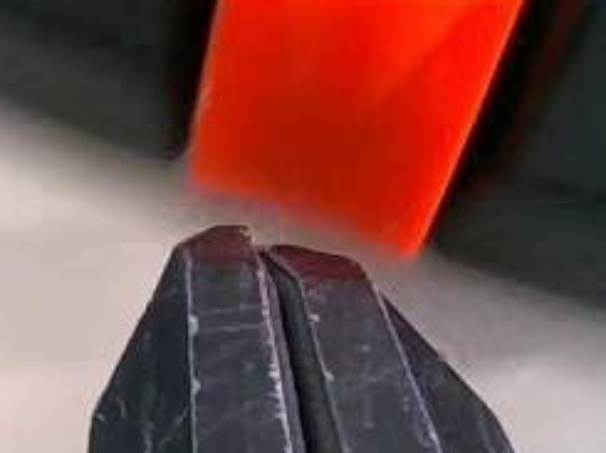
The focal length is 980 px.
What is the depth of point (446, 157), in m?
0.10
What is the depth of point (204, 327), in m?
0.07
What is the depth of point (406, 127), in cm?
9.6
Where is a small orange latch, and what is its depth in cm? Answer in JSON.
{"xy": [357, 43], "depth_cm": 9.1}
